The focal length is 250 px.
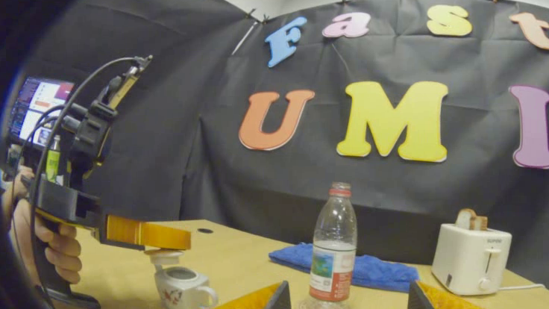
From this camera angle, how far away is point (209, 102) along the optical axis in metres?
1.335

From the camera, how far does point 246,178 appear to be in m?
0.981

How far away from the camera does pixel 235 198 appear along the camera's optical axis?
39.35 inches

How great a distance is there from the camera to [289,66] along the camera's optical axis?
1.119 m

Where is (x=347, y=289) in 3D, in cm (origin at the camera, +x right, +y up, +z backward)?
(9.3, -22.3, -28.6)

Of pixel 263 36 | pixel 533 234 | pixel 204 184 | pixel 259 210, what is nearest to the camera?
pixel 533 234

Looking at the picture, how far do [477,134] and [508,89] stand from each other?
23.5 centimetres

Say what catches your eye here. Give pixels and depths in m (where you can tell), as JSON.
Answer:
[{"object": "water bottle", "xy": [333, 251]}, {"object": "white toaster", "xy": [471, 257], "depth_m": 0.303}, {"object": "teapot lid", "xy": [164, 254], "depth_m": 0.250}, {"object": "white teapot", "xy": [182, 286], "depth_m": 0.238}, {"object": "folded blue cloth", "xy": [360, 268], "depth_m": 0.458}]

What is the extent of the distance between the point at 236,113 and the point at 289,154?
0.444 m

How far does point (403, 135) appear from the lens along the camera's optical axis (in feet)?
2.204

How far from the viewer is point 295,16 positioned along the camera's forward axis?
1.332m

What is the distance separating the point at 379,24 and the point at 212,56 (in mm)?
988

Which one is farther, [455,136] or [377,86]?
[377,86]

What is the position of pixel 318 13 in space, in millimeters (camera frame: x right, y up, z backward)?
(171, 971, -1207)

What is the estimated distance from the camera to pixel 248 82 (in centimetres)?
125.7

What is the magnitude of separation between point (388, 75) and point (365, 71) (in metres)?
0.098

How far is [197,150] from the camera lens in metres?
1.211

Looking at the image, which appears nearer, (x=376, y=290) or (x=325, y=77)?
(x=376, y=290)
